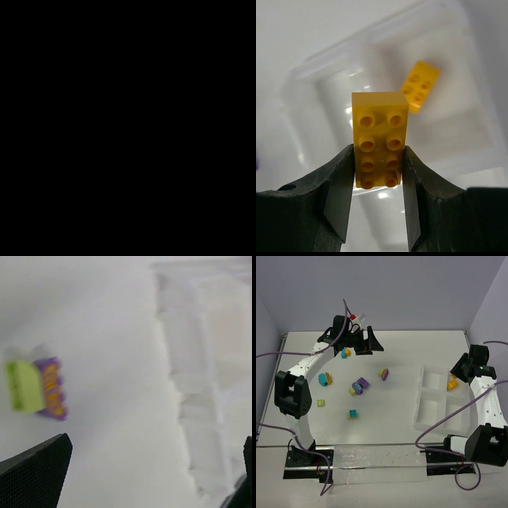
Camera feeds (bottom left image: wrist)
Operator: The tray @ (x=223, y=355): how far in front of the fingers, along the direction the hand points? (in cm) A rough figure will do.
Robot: 29 cm
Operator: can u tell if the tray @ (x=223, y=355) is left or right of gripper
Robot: right
